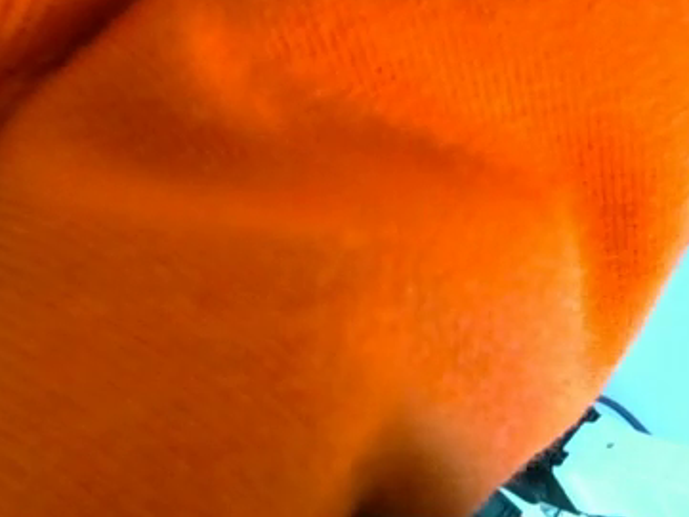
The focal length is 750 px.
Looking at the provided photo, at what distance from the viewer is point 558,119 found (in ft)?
0.223

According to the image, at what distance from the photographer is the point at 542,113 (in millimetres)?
67

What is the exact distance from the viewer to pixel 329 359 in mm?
56

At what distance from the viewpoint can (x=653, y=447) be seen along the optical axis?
0.532m

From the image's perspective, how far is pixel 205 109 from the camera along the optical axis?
60 mm

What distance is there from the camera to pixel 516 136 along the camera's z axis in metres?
0.067

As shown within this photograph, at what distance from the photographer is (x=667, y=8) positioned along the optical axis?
0.228 feet
